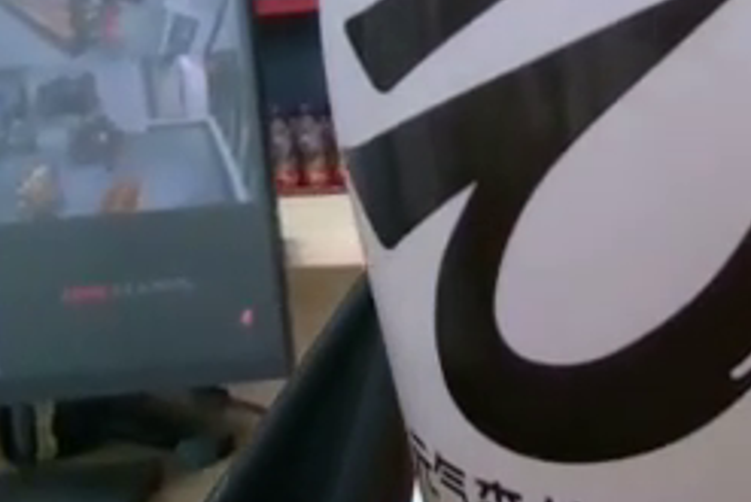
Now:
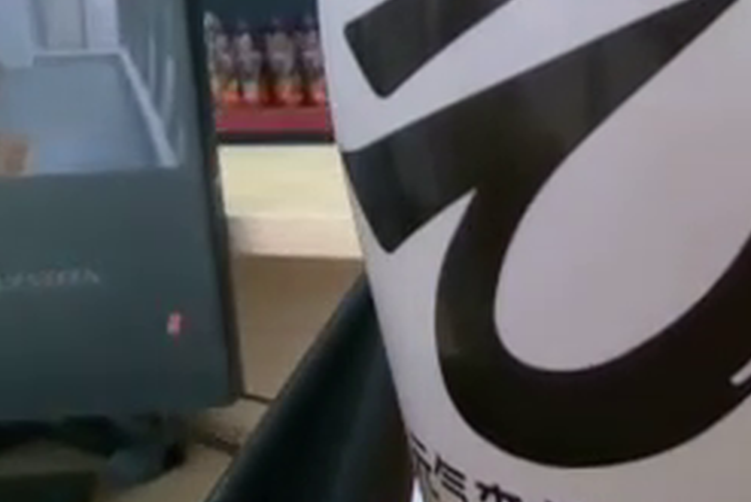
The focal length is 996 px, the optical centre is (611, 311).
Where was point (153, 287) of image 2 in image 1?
[231, 290]
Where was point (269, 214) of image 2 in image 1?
[315, 235]
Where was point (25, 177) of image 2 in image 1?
[137, 212]
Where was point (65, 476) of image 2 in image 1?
[138, 463]
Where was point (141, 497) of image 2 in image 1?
[201, 478]
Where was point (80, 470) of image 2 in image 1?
[150, 458]
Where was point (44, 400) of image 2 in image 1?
[148, 377]
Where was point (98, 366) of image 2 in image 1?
[189, 351]
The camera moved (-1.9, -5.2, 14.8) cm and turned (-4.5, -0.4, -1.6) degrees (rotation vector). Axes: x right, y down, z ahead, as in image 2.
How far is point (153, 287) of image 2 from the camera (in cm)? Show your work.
In image 1: (231, 290)
Lens distortion: small
With the camera's turn undone = (231, 290) rotated by (4.5, 0.4, 1.6) degrees = (239, 201)
Parallax in x = 239 - 153 = 86 px
Pixels from centre = 239 - 611 = -372 px
Depth = (focal length × move right - pixels from centre × move ahead) / parallax = (996 × (-1.9) - (-372) × 14.8) / 86 = (-1892.4 - (-5505.6)) / 86 = 3613.2 / 86 = 42.0 cm
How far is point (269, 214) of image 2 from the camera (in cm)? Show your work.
In image 1: (315, 235)
Lens distortion: small
With the camera's turn undone = (315, 235) rotated by (4.5, 0.4, 1.6) degrees = (323, 148)
Parallax in y = 148 - 214 = -66 px
Pixels from centre = 148 - 311 = -163 px
Depth = (focal length × move down - pixels from centre × move ahead) / parallax = (996 × (-5.2) - (-163) × 14.8) / (-66) = (-5179.2 - (-2412.4)) / (-66) = -2766.8 / (-66) = 41.9 cm
